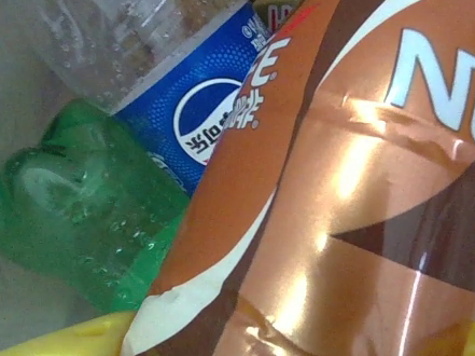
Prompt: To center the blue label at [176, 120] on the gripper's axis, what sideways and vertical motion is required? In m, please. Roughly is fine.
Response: 0.03 m to the left and 0.03 m up

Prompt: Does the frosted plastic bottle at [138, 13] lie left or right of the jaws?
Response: left

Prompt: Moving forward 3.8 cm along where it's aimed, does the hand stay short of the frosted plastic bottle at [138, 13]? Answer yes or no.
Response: yes

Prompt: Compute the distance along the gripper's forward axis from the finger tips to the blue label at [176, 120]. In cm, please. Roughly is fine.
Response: about 5 cm

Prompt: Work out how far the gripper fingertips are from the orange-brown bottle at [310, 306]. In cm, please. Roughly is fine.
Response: about 4 cm

